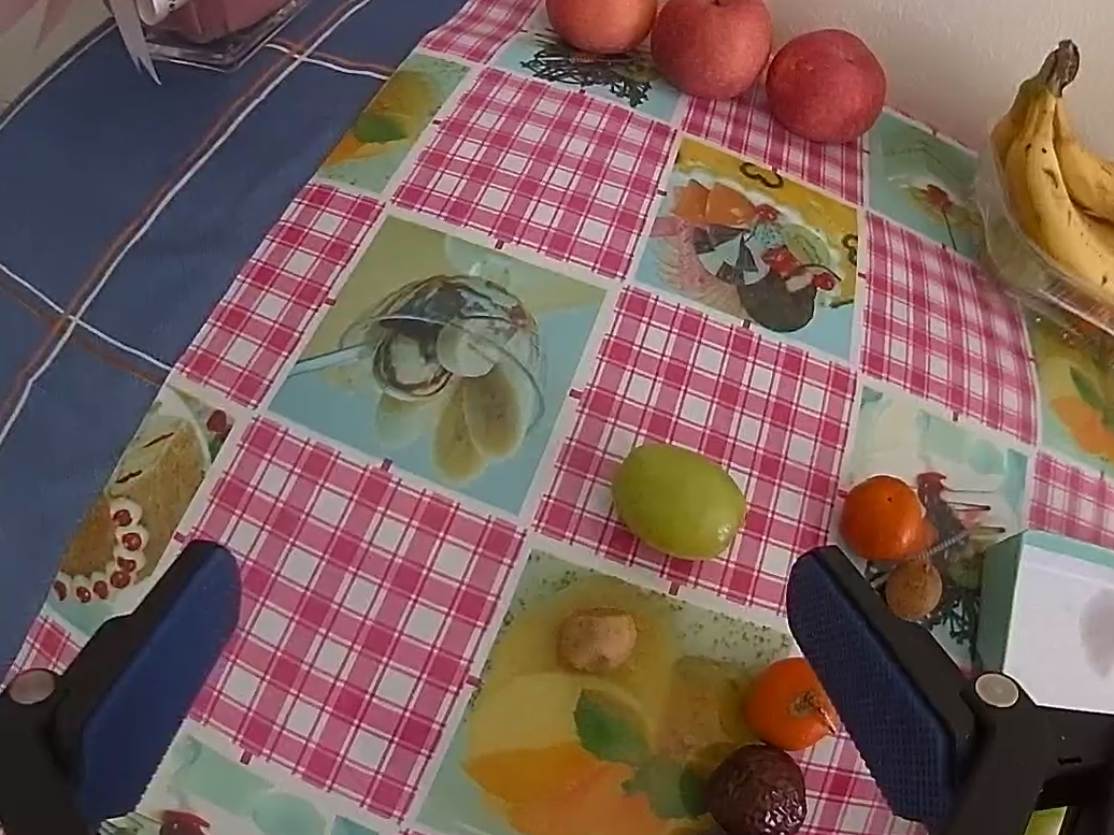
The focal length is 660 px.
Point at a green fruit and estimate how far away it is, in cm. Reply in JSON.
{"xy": [679, 500], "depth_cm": 22.4}
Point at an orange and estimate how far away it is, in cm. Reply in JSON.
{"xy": [786, 708], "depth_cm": 19.2}
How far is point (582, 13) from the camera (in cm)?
37.3
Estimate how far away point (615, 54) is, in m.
0.411
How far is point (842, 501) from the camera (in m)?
0.262
